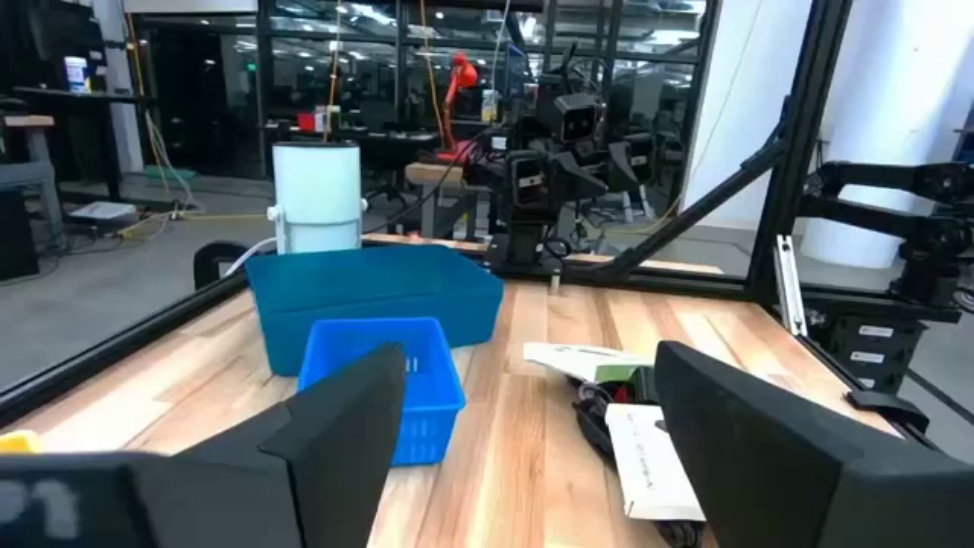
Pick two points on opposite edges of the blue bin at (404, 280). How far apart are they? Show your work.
Physical size ≈ 25.4 cm
Edge pixels: (260, 318), (495, 277)
Size in pixels = √((495 - 260)² + (318 - 277)²) = 239 px
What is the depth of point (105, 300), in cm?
257.0
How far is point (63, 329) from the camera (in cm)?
223.0
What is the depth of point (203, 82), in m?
4.371
